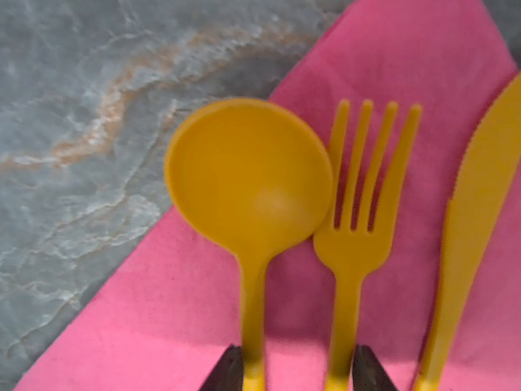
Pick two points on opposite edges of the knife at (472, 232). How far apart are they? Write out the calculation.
Actual size ~ 1.3 cm
Opposite edges: (444, 222), (489, 238)
Apparent size = sqrt((489 - 444)**2 + (238 - 222)**2) = 48 px
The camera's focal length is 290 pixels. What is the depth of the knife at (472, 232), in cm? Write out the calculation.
Distance = focal length * actual size / apparent size = 290 * 1.3 / 48 = 7.9 cm
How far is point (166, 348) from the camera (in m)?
0.10
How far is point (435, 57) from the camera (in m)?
0.07
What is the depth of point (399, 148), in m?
0.08
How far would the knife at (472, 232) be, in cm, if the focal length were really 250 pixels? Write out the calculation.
Distance = focal length * actual size / apparent size = 250 * 1.3 / 48 = 6.8 cm
